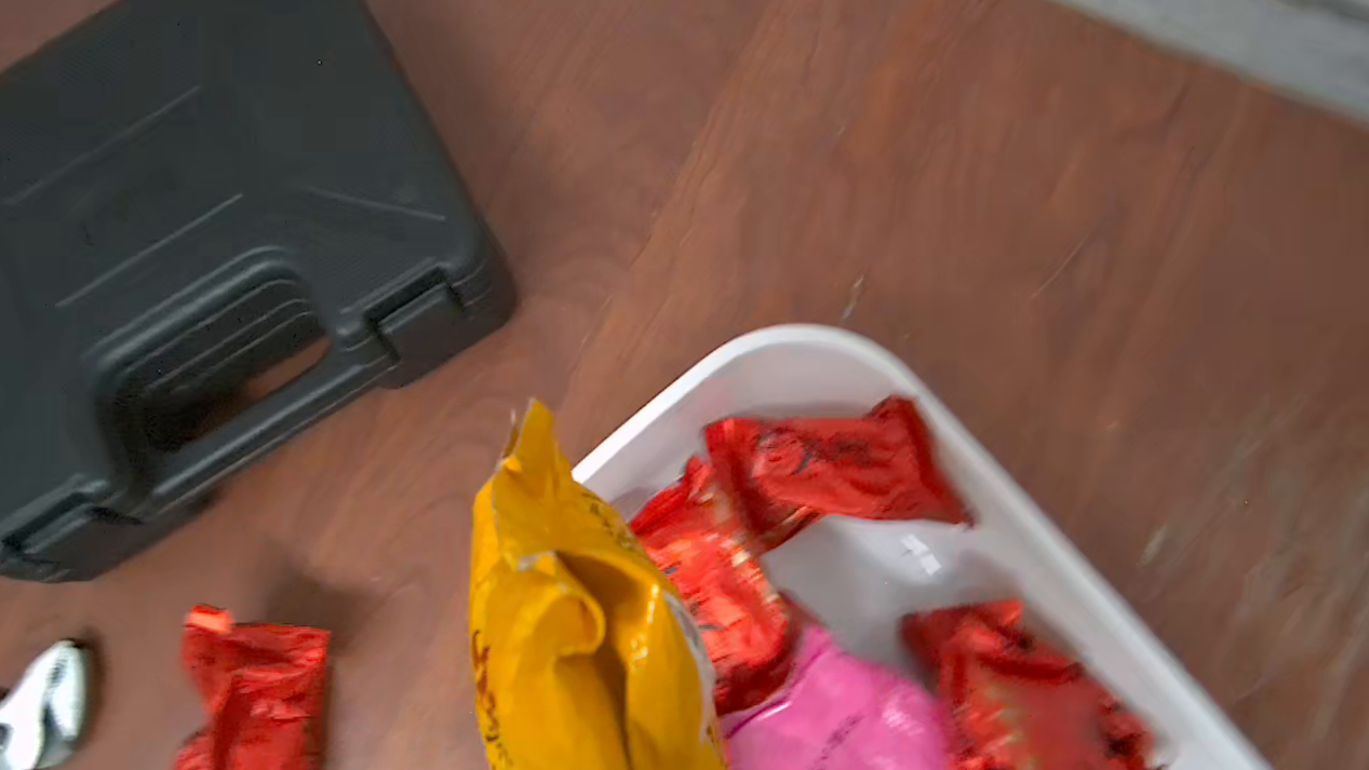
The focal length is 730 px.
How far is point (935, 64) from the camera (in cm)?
34.4
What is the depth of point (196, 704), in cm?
31.5
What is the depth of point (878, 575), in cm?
29.8
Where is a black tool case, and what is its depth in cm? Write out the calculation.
Position in the image: (183, 207)
Edges: (28, 59), (268, 450)
Size in the image = sqrt((268 - 28)**2 + (450 - 59)**2) = 459 px
Actual size ~ 17.5 cm
Depth = focal length * actual size / size in the image = 730 * 17.5 / 459 = 27.8 cm
